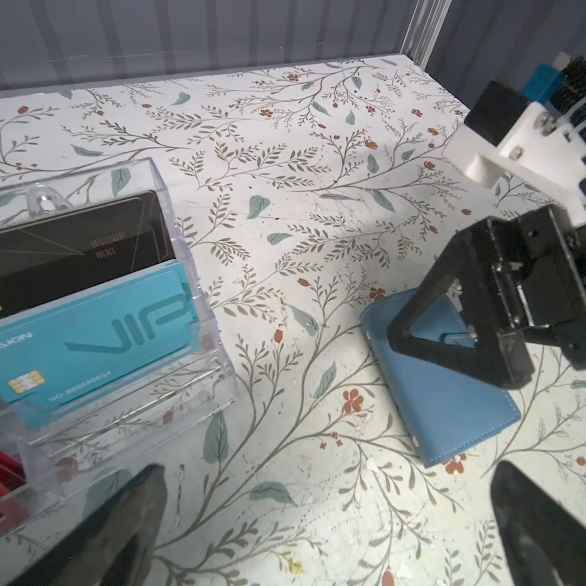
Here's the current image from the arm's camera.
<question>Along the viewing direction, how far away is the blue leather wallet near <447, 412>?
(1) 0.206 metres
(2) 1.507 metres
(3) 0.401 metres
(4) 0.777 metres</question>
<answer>(1) 0.206 metres</answer>
